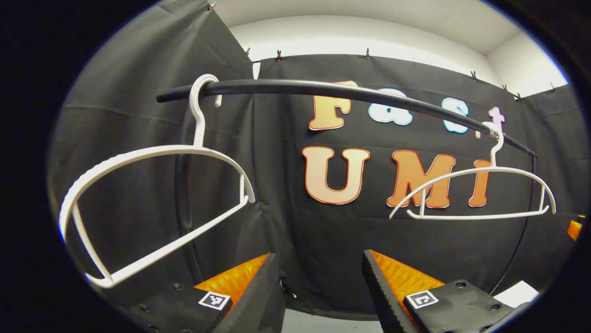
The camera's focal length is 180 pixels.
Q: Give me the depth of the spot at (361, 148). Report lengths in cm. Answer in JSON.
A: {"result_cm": 87.1}
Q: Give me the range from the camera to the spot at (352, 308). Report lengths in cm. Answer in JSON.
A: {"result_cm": 87.9}
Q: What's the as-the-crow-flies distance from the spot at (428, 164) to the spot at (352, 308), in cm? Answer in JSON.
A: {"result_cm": 125.1}
